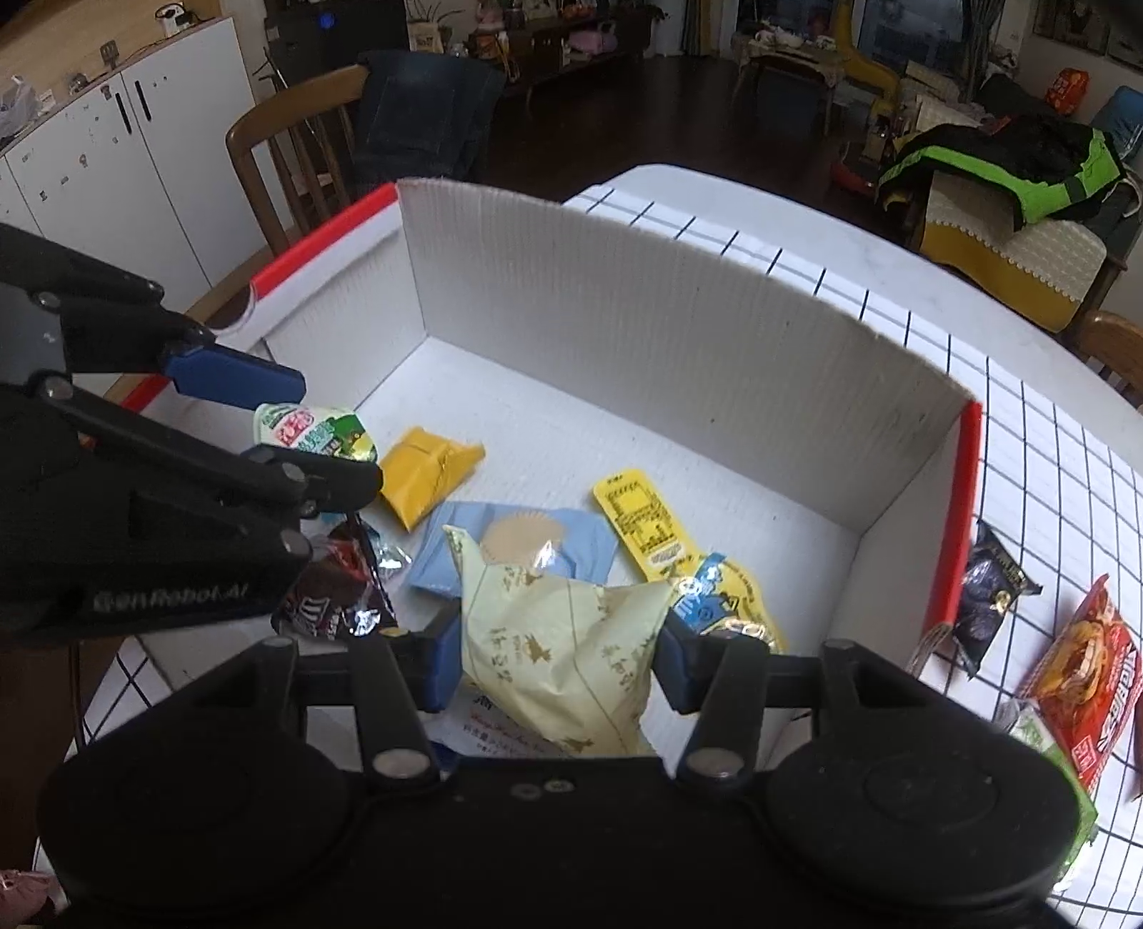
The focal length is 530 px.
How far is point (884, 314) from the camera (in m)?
0.328
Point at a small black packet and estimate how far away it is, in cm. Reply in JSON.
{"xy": [990, 594], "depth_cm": 18.7}
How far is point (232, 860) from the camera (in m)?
0.035
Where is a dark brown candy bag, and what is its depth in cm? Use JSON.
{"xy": [336, 590], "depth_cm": 19.9}
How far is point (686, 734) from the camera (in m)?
0.189
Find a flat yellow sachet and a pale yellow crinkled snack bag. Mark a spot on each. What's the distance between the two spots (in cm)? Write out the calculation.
Flat yellow sachet: at (640, 522), depth ≈ 22.9 cm
Pale yellow crinkled snack bag: at (558, 658), depth ≈ 12.0 cm
Gap across the image ≈ 4.3 cm
Depth gap = 22.9 − 12.0 = 10.9 cm
Total distance = √(gap across the image² + depth gap²) = √(4.3² + 10.9²) = 11.7 cm
